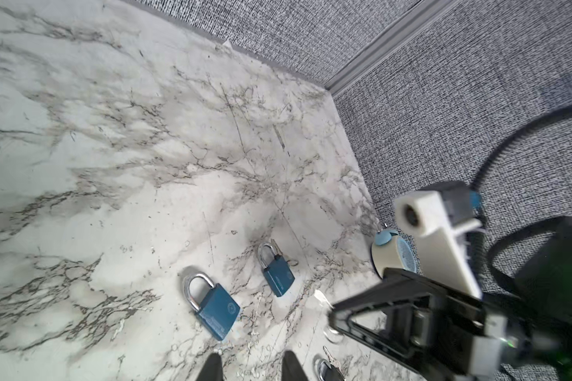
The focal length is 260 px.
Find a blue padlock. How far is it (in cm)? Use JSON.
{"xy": [217, 311], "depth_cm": 24.7}
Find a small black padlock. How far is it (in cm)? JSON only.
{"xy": [331, 379], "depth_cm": 32.5}
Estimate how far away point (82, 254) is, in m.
0.201
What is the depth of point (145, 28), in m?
0.317
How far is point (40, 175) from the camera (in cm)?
19.9
